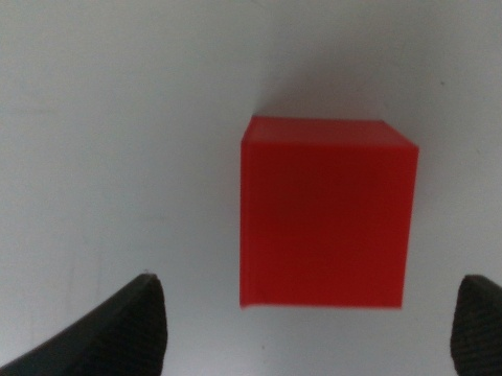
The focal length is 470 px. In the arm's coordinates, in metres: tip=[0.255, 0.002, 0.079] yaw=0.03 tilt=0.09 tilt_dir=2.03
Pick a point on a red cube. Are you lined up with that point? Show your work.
Red cube: pixel (326, 213)
Where the gripper would land: (309, 269)
Error right in the image ≈ 0.005 m
Error up in the image ≈ 0.018 m
Image right, in the arm's axes = (cos(yaw), sin(yaw)) = (cos(0.03), sin(0.03)) = (1.000, 0.030)
Image up, in the arm's axes = (-sin(yaw), cos(yaw)) = (-0.030, 1.000)
Move = error right · image right + error up · image up = 0.005 · (1.000, 0.030) + 0.018 · (-0.030, 1.000) = (0.004, 0.018) m
Target = tip + move = (0.255, 0.002) + (0.004, 0.018) = (0.259, 0.020) m
Distance to move = √(0.004² + 0.018²) = 0.018 m
Lined up (within 0.02 m)? 0.018 < 0.02, so yes
